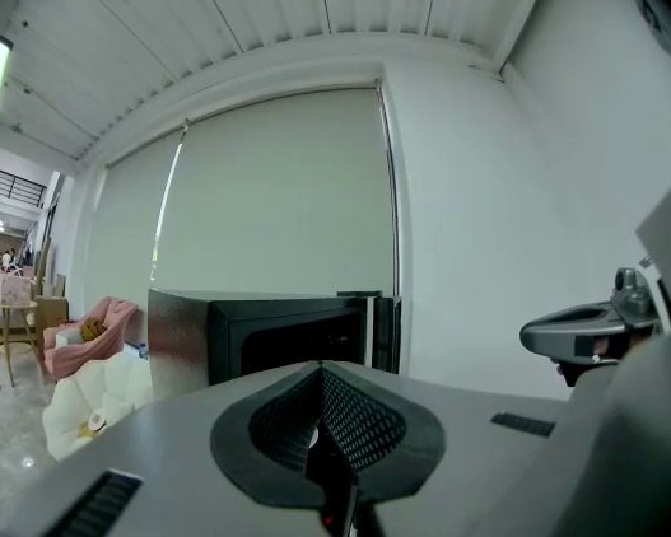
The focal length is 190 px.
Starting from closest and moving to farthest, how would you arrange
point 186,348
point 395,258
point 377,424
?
point 377,424
point 186,348
point 395,258

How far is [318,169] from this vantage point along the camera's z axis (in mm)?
1106

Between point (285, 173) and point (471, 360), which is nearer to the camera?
point (471, 360)

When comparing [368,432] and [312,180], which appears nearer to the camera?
[368,432]

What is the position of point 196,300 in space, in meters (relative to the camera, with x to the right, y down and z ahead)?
(-0.121, 0.029, 0.143)

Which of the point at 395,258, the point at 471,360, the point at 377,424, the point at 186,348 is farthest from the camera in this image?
the point at 395,258

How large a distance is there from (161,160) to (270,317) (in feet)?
7.519

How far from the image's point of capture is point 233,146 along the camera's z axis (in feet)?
3.987

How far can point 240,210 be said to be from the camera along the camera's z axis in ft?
3.709

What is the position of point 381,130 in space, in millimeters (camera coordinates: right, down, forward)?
(314, -909, 1102)

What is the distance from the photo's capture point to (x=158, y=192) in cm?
126.2

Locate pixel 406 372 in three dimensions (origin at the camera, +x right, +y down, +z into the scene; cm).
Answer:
(31.0, 44.1, 74.3)

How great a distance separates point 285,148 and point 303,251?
0.752 meters

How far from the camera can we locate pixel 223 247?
1.110 meters

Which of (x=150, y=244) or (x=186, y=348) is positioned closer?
(x=186, y=348)

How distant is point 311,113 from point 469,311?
1580mm

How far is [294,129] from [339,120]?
32.0 cm

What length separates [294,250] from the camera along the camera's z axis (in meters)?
1.056

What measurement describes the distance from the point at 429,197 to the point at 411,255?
29.1 centimetres

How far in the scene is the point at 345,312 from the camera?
1.131 feet

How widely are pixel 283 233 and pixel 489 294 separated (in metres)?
1.096

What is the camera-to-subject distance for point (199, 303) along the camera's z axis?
0.466 feet

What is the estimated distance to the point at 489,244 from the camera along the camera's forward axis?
0.768m
